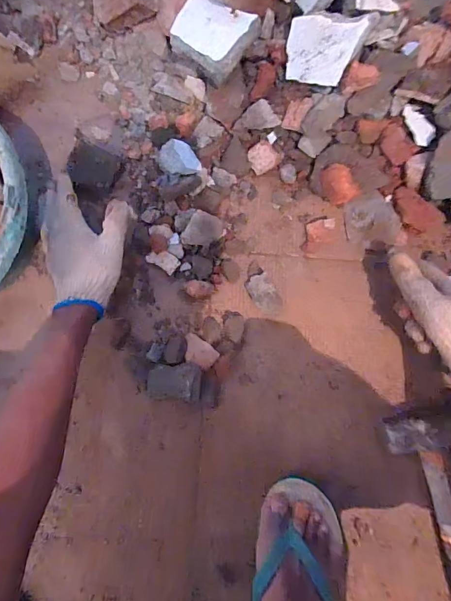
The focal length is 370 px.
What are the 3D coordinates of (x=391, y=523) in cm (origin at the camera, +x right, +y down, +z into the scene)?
(23.2, 31.1, 54.5)

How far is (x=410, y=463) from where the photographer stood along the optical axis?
1.813 feet

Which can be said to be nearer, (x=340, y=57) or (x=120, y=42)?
(x=340, y=57)

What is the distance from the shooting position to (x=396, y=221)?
0.566 m

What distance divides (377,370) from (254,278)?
0.753ft

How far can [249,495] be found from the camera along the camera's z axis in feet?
1.751

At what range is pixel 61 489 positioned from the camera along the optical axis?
1.638 ft

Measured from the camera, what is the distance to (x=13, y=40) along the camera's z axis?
0.479 m

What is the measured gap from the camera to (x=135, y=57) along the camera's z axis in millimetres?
534

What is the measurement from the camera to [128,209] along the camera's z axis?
1.510 ft

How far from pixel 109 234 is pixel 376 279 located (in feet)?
1.296

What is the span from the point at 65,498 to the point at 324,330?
1.402 feet

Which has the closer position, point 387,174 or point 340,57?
point 340,57

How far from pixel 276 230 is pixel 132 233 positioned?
0.217 meters

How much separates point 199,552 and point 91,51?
0.735 metres

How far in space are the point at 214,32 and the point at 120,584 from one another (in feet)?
2.379

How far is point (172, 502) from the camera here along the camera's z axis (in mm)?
526

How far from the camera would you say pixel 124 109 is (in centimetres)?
53.8

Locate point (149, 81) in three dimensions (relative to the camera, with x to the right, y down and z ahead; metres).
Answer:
(-0.115, -0.333, 0.538)

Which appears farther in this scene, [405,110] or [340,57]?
[405,110]

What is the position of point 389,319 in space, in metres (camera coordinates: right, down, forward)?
(0.245, 0.027, 0.565)
